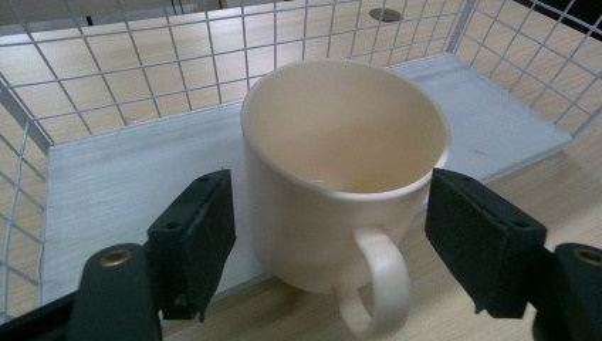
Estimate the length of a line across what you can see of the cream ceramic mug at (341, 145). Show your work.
True span: about 12.0 cm
Edge pixels: (305, 289), (362, 64)
Apparent span = sqrt((362 - 305)^2 + (289 - 64)^2) = 232 px
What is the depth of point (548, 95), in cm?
33.5
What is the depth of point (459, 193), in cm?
8.3
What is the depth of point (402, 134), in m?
0.167
